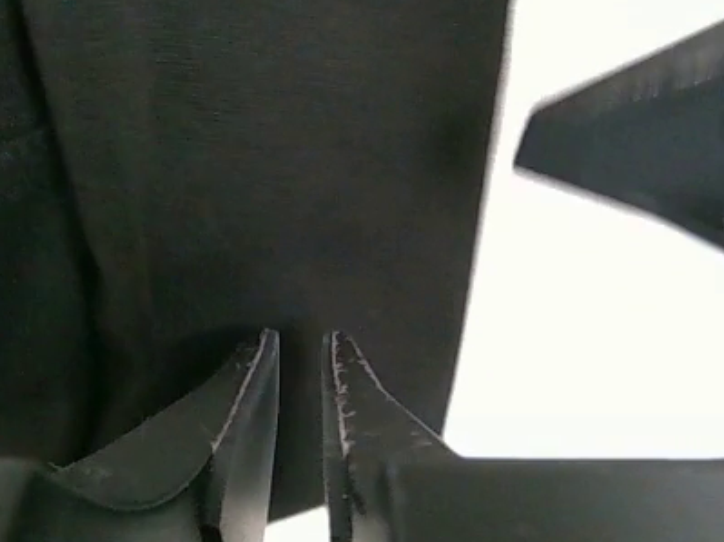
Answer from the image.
Query: Compute the depth of the point at (583, 129) in camera coordinates. Measure in mm. Tell me briefly.
Result: About 134 millimetres.
Query: Compute the depth difference, the point at (594, 222) minus the point at (628, 138). Measure in mm. Tell me briefly.
Result: Just about 134 millimetres.
Query: camera to the point at (501, 236) distance pls
Measure in mm. Answer in a sentence.
Result: The depth is 233 millimetres.
